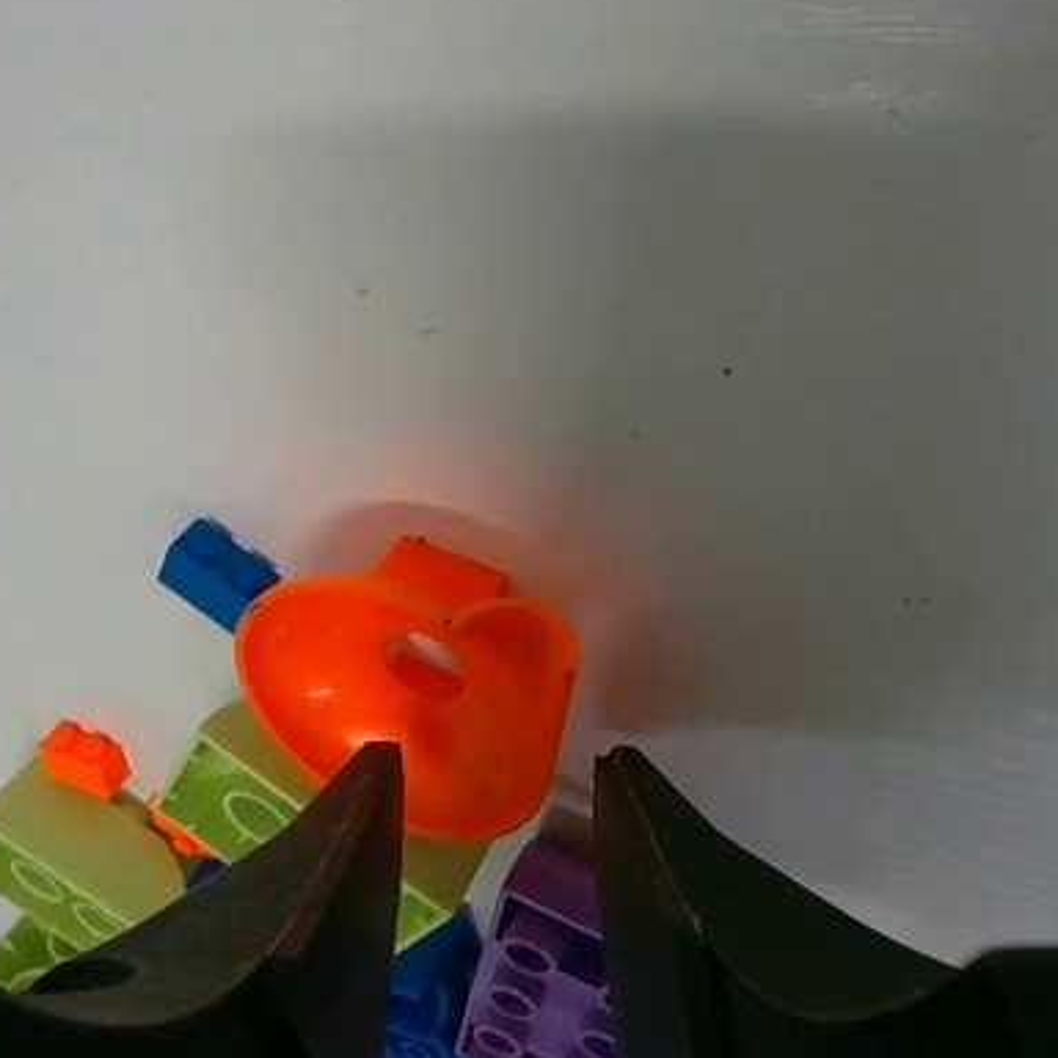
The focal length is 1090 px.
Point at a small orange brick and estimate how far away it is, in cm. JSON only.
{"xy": [84, 761], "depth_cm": 21.9}
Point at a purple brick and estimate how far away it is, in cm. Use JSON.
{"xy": [535, 1031], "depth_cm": 18.3}
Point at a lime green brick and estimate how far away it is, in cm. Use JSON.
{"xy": [75, 858], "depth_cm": 22.2}
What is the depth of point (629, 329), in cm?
11.5
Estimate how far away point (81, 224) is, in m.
0.137
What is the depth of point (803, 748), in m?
0.143
